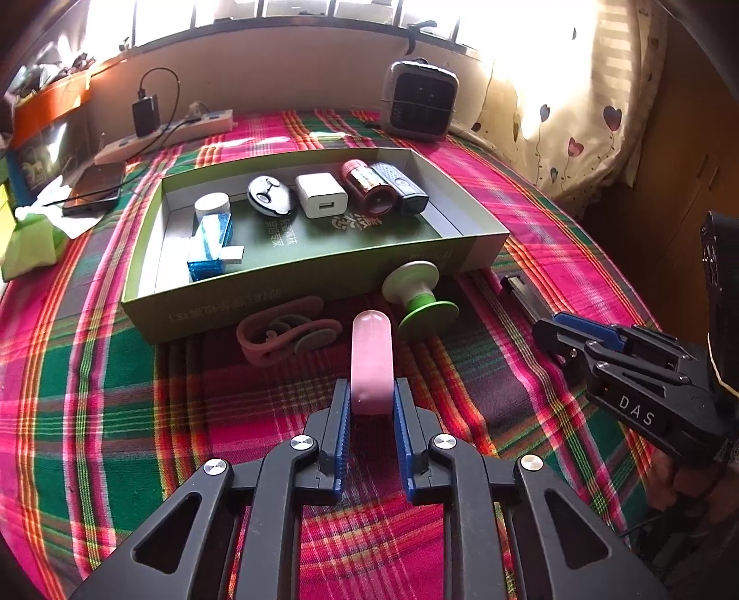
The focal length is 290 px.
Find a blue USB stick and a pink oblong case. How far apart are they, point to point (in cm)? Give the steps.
Blue USB stick: pixel (209, 247), depth ≈ 14.9 cm
Pink oblong case: pixel (372, 357), depth ≈ 11.8 cm
Gap in the image plane ≈ 11.3 cm
Depth gap = 14.9 − 11.8 = 3.1 cm
Distance = √(gap in the image plane² + depth gap²) = √(11.3² + 3.1²) = 11.7 cm
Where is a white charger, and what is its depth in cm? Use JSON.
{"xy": [321, 193], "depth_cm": 19.3}
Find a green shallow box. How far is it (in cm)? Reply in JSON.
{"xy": [295, 285], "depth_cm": 13.5}
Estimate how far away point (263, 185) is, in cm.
18.9
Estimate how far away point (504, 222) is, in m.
0.26
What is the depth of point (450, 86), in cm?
31.8
